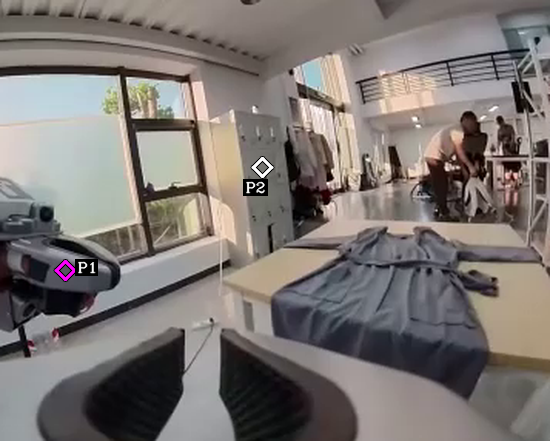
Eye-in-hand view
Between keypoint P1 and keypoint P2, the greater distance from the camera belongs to keypoint P2.
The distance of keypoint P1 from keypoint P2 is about 2.70 m.
